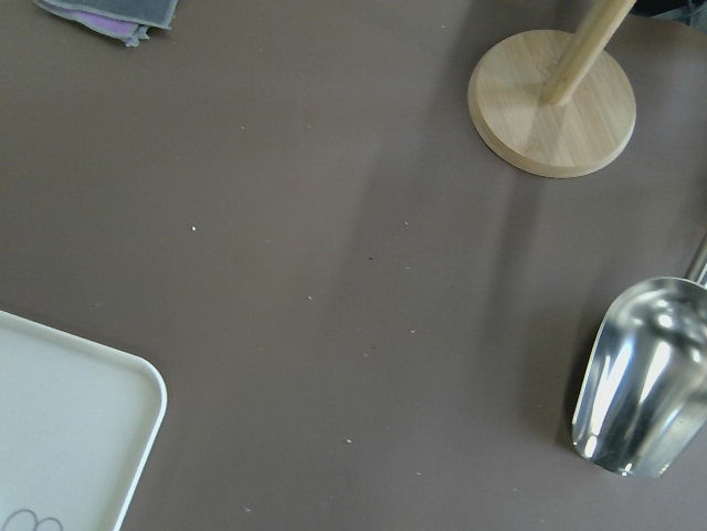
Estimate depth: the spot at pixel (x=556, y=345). The depth is 40.1 cm.
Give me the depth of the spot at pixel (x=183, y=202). Close to 43.5 cm.
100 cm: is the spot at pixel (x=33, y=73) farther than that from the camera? No.
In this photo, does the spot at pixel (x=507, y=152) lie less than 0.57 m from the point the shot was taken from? Yes.
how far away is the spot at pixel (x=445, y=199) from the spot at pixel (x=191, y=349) Just about 24.2 cm.
